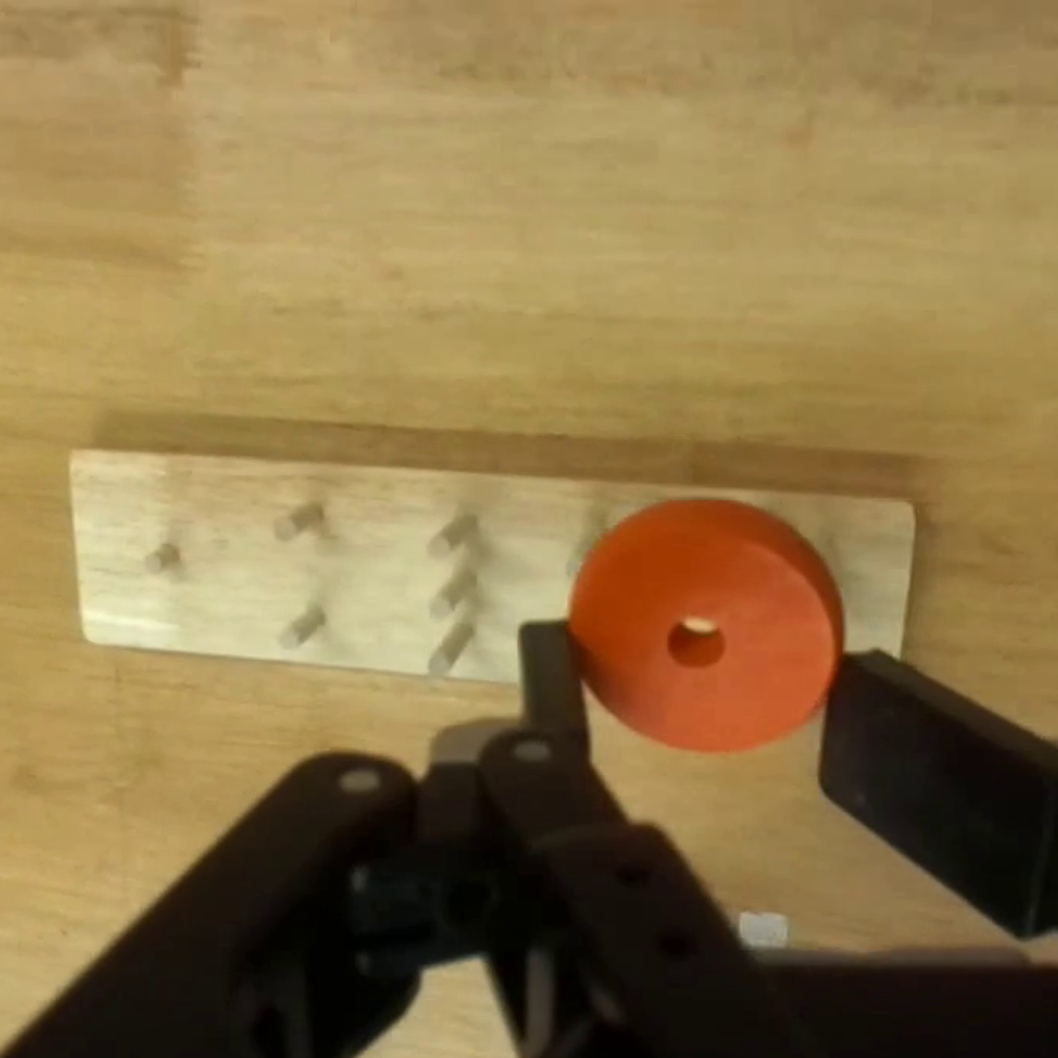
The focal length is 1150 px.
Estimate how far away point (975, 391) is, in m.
0.269
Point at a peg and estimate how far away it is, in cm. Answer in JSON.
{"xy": [308, 513], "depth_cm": 29.5}
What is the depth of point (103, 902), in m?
0.355
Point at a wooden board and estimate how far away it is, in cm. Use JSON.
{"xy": [211, 588], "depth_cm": 30.7}
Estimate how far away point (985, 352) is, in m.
0.267
